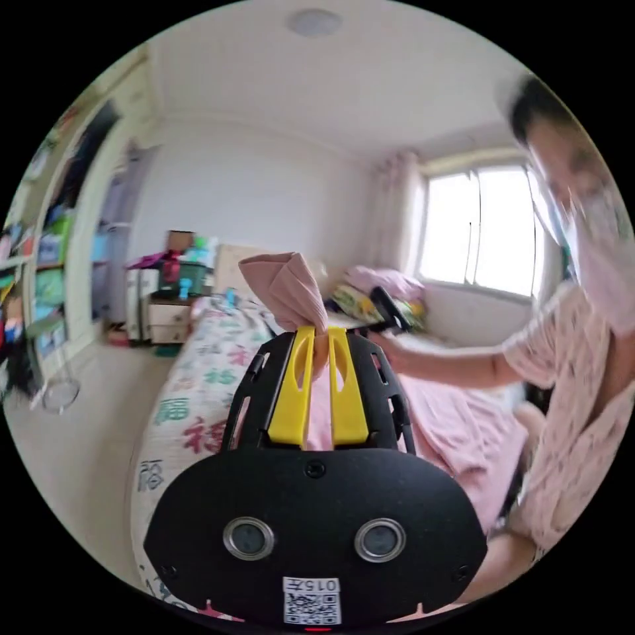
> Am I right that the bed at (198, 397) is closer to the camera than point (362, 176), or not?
yes
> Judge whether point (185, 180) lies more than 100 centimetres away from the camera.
yes
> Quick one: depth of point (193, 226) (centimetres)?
179.6 centimetres
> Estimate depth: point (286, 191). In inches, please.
83.5 inches
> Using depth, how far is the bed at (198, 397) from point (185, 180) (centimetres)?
267.4 centimetres
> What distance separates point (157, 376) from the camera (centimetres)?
121.8 centimetres
